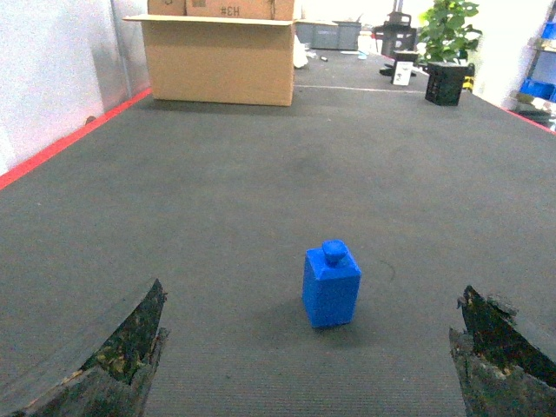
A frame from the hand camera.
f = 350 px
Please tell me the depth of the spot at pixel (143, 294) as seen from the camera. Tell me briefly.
Looks like 8.9 centimetres.
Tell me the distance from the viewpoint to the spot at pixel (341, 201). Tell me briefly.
Estimated at 60.5 centimetres.
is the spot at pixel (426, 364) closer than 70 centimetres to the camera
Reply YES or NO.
YES
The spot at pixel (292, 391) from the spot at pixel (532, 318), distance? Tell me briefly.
Just about 28.2 centimetres.
